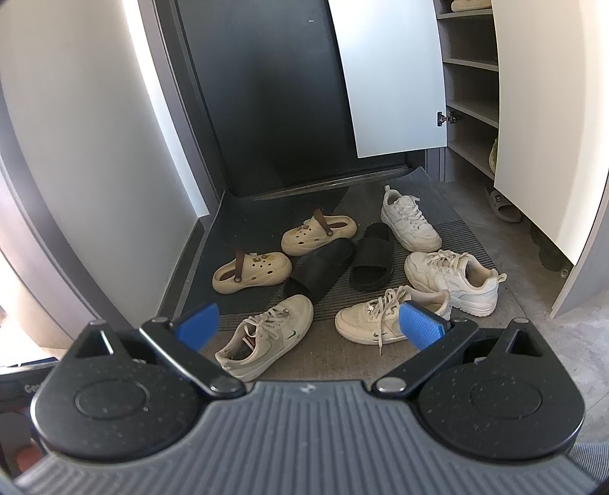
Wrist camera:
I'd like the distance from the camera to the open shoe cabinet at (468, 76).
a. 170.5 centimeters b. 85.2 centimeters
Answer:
b
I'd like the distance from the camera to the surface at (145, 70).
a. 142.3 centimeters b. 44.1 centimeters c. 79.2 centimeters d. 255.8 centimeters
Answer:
c
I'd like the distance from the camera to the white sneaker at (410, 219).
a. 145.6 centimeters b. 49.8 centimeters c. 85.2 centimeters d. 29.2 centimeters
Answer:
c
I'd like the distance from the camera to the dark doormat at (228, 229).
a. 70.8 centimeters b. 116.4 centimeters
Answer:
b
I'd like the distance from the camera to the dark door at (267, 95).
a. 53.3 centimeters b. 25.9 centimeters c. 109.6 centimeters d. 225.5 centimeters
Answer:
c
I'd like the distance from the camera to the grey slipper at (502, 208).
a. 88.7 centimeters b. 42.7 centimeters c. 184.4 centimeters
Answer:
a
